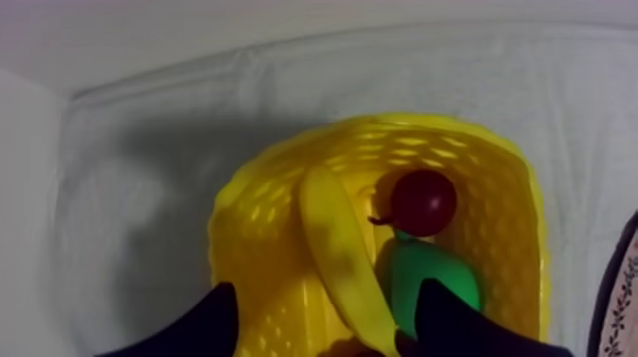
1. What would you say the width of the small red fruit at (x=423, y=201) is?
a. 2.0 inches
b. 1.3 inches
a
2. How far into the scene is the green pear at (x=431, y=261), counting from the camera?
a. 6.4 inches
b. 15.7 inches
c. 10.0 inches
c
